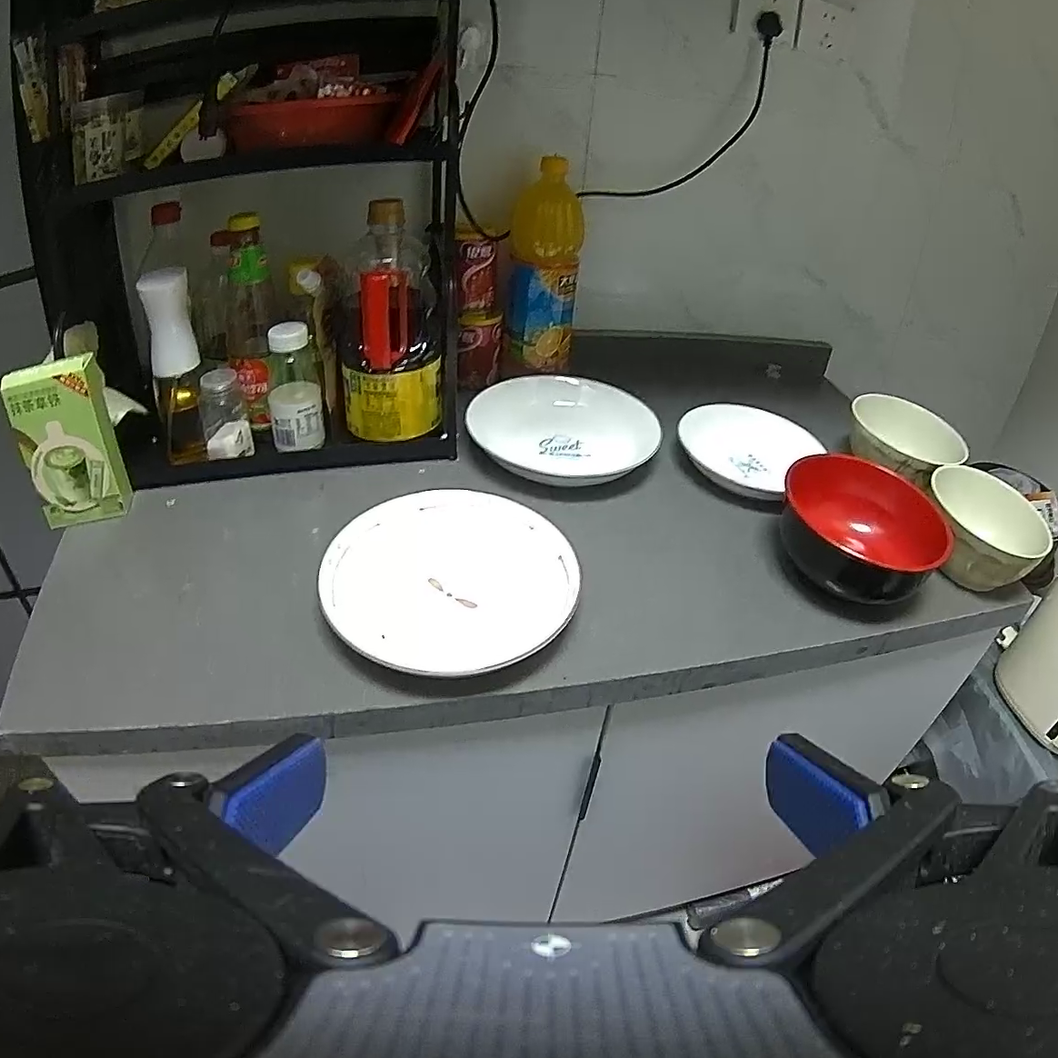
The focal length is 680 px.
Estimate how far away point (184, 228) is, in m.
0.594
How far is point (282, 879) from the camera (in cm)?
6.8
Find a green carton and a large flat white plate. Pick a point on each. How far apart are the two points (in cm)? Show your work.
Green carton: at (65, 440), depth ~ 49.2 cm
Large flat white plate: at (449, 581), depth ~ 53.4 cm
Gap across the image ~ 38.2 cm
Depth gap = 53.4 - 49.2 = 4.2 cm
Straight-line distance = sqrt(gap across the image**2 + depth gap**2) = sqrt(38.2**2 + 4.2**2) = 38.4 cm
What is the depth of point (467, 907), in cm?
76.5
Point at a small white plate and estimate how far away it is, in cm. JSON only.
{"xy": [747, 450], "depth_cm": 72.5}
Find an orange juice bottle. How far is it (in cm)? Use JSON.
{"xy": [543, 268], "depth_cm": 67.2}
